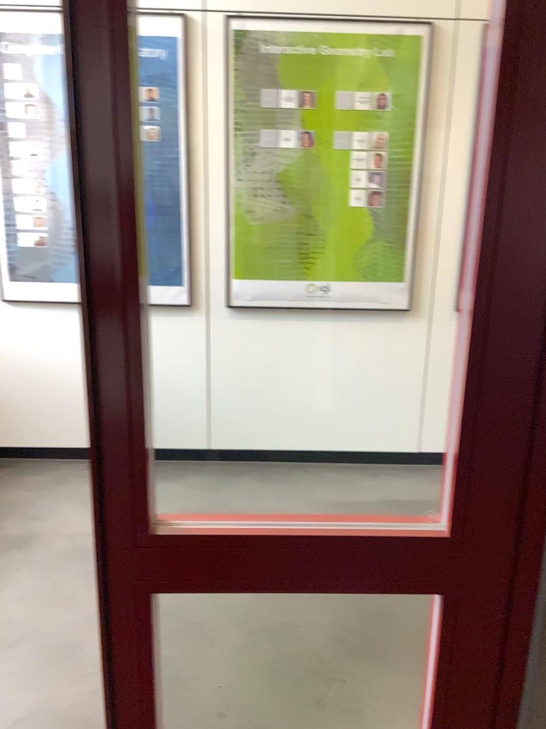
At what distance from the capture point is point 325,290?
3601mm

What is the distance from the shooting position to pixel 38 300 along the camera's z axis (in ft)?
11.9

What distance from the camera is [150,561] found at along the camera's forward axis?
39.2 inches

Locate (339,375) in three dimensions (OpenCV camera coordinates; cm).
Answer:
(34, 6, 376)

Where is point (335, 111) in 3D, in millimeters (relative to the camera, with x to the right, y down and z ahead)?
(286, -1148, 3350)

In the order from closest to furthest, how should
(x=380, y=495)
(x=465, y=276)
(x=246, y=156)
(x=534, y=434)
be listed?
(x=465, y=276) < (x=534, y=434) < (x=246, y=156) < (x=380, y=495)

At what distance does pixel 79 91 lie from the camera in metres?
0.87

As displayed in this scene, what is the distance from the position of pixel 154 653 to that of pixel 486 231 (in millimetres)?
1868

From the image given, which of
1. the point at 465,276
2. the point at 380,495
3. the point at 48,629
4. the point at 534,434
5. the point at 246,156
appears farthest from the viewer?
the point at 380,495

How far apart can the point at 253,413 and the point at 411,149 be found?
1.50 meters

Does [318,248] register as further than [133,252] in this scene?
Yes

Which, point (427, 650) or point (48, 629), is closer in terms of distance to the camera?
point (427, 650)

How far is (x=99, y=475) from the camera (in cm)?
95

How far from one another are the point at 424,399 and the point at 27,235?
6.98 ft

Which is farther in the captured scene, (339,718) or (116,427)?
(339,718)

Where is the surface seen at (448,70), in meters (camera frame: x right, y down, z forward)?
(0.79, -1.32, 3.30)

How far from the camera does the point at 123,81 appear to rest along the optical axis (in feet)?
2.71

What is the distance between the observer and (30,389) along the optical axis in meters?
3.74

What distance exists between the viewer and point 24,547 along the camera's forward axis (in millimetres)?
3006

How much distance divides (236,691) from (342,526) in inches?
58.0

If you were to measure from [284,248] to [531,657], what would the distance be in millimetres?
2710

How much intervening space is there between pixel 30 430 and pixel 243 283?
4.43ft

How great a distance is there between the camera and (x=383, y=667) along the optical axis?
7.67 feet
